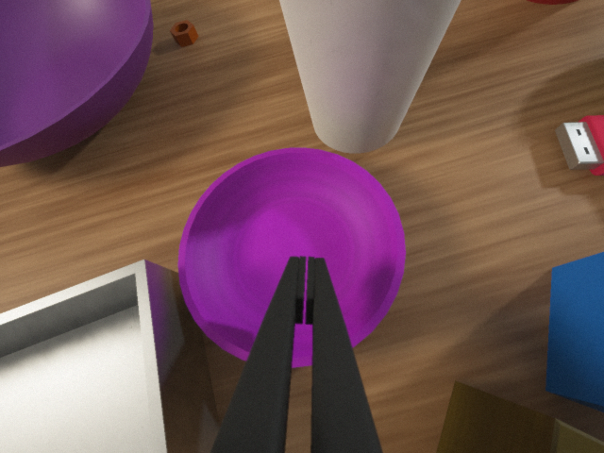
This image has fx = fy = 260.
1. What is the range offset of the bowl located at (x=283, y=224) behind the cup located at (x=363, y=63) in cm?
3.9
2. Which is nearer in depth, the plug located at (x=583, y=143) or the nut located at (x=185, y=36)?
plug
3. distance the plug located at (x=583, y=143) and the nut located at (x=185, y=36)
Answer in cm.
25.0
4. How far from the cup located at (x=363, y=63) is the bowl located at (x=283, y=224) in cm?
7.4
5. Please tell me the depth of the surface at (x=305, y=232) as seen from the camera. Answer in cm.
12.7
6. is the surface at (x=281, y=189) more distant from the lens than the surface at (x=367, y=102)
yes
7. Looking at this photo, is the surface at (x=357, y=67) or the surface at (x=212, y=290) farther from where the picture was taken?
surface at (x=212, y=290)
